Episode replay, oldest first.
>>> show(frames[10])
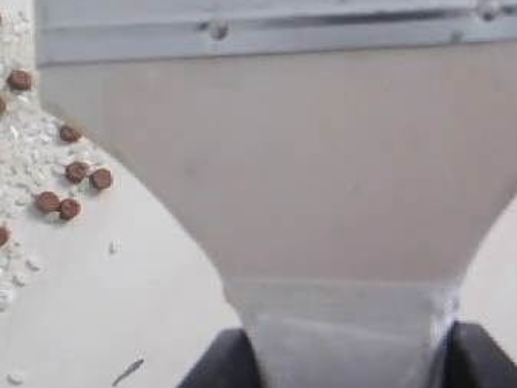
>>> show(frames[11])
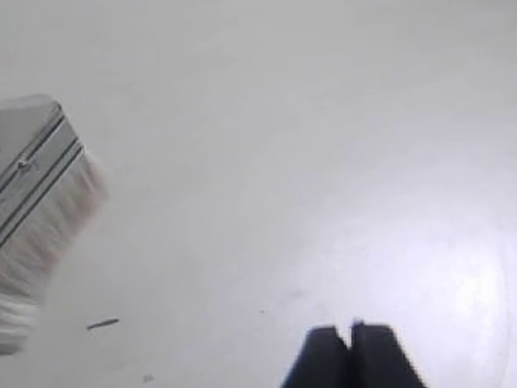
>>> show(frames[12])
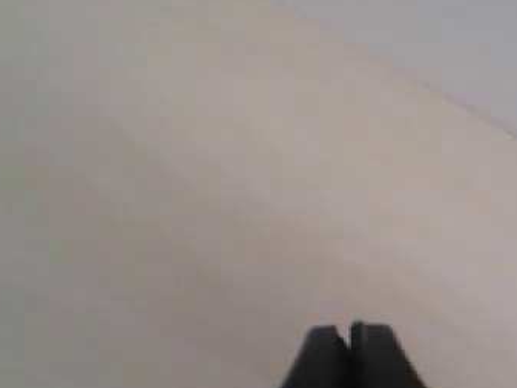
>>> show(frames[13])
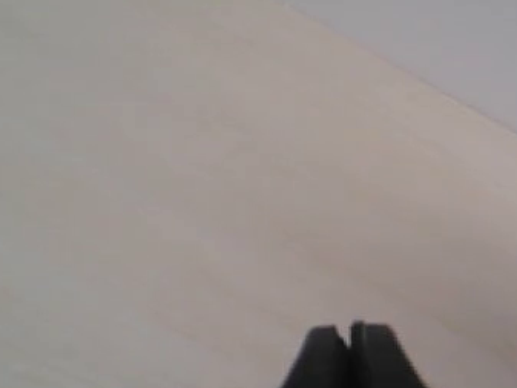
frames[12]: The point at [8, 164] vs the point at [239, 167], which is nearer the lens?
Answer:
The point at [8, 164].
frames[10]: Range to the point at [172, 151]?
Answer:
97 mm.
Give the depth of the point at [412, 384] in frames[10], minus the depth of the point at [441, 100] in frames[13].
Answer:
-532 mm.
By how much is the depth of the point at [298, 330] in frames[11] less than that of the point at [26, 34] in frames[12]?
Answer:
121 mm.
